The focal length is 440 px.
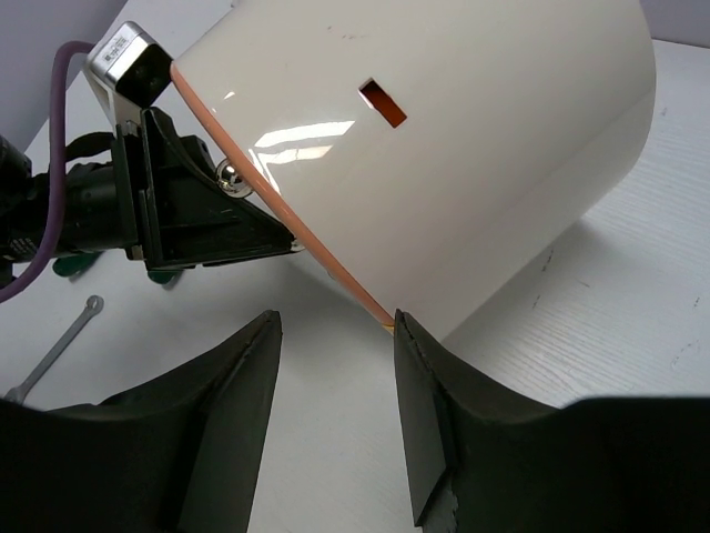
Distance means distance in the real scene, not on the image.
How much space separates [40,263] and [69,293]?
35.1 cm

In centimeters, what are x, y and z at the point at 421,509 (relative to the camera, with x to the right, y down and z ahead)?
(1.4, 5.1, 9.3)

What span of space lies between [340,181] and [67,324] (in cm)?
54.3

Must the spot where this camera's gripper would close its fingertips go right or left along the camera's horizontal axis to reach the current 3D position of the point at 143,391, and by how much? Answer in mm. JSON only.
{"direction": "left", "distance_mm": 33}

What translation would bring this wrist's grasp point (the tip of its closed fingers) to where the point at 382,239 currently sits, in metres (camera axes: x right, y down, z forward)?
(0.018, -0.031, 0.037)

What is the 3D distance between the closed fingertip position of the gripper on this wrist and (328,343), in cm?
26.9

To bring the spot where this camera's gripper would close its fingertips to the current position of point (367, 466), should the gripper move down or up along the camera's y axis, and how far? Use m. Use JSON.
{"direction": "down", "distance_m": 0.147}

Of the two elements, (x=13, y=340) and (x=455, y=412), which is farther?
(x=13, y=340)

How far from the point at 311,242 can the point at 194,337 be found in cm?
34.5

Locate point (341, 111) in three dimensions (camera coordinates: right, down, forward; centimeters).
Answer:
(-0.6, -6.6, 17.8)

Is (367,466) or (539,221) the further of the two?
(367,466)

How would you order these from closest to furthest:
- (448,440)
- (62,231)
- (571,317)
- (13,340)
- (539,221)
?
(448,440) → (539,221) → (62,231) → (571,317) → (13,340)

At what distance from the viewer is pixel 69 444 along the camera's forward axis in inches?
1.76

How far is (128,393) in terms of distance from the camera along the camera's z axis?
0.078m

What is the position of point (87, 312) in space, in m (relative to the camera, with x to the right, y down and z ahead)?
(-0.341, 0.050, 0.548)

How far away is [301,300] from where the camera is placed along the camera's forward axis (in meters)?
0.439

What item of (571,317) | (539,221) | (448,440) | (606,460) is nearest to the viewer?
(606,460)

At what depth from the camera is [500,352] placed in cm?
35.4

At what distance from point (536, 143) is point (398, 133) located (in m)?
0.065

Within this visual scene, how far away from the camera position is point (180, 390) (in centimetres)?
8.1

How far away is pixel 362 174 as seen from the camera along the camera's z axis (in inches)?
7.06

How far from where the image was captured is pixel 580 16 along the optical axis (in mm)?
180

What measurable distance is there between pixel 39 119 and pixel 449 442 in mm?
943

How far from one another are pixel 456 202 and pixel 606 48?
92 mm

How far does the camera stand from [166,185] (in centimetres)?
27.8

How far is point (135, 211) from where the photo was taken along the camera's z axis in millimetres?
269

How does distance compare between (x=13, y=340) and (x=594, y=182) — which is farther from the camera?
(x=13, y=340)
